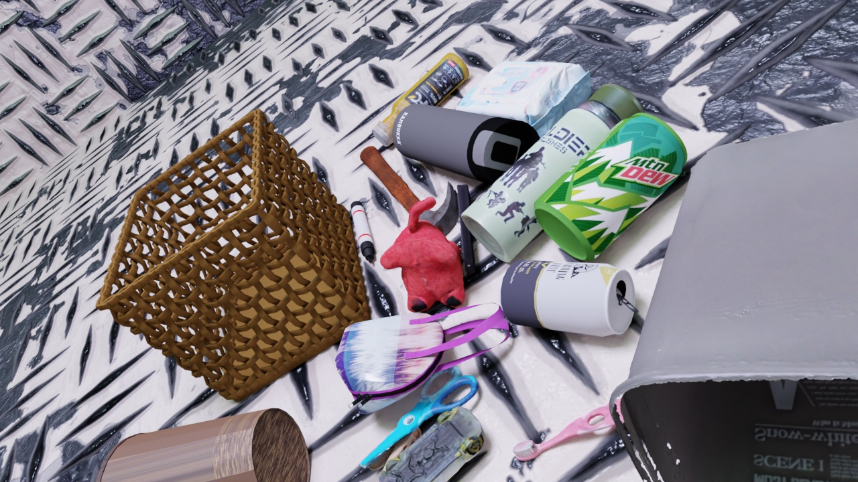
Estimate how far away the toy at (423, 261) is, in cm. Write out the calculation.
Opposite edges: (412, 206), (462, 305)
Actual size parallel to the image plane ≈ 12.5 cm
Size in pixels = sqrt((462 - 412)^2 + (305 - 206)^2) = 111 px
Focal length ≈ 620 px
Depth = focal length * actual size / size in pixels = 620 * 12.5 / 111 = 69.8 cm
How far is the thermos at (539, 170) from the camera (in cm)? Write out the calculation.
Opposite edges: (480, 243), (631, 93)
Actual size parallel to the image plane ≈ 23.9 cm
Size in pixels = sqrt((631 - 480)^2 + (243 - 93)^2) = 213 px
Depth = focal length * actual size / size in pixels = 620 * 23.9 / 213 = 69.6 cm
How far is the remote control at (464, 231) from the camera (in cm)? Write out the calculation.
Opposite edges: (462, 184), (469, 277)
Actual size parallel to the image plane ≈ 11.3 cm
Size in pixels = sqrt((469 - 462)^2 + (277 - 184)^2) = 93 px
Depth = focal length * actual size / size in pixels = 620 * 11.3 / 93 = 75.3 cm
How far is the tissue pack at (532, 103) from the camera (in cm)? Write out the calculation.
Opposite edges: (456, 108), (589, 77)
Actual size parallel to the image plane ≈ 18.8 cm
Size in pixels = sqrt((589 - 456)^2 + (108 - 77)^2) = 137 px
Depth = focal length * actual size / size in pixels = 620 * 18.8 / 137 = 85.1 cm
